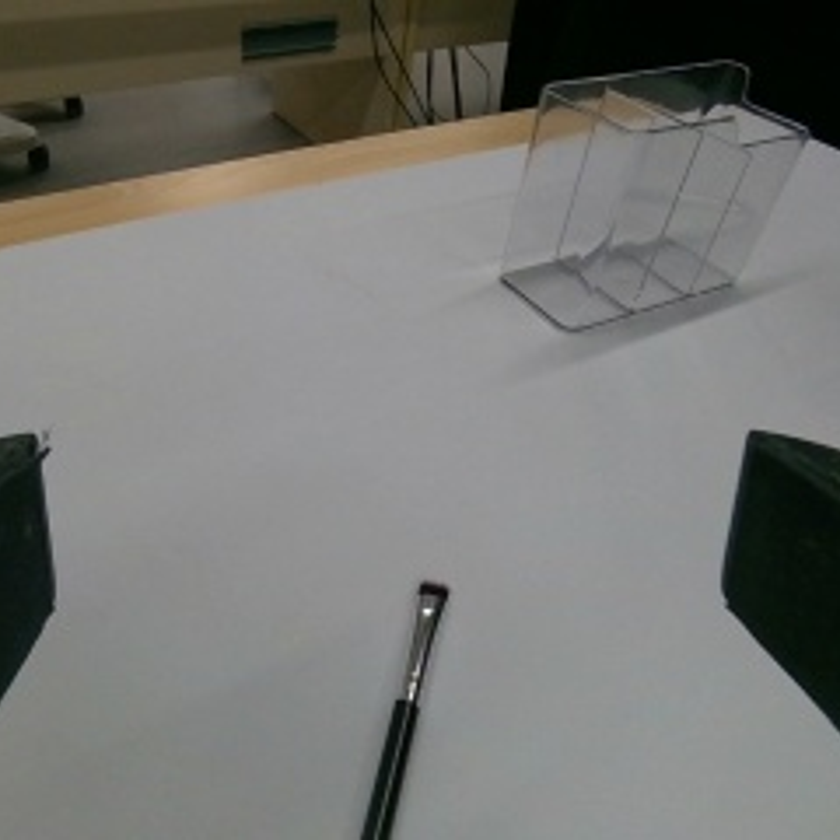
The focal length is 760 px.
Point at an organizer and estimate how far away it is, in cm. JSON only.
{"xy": [659, 159], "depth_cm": 32.3}
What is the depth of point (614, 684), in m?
0.23
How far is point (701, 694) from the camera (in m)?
0.23
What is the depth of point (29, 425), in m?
0.31
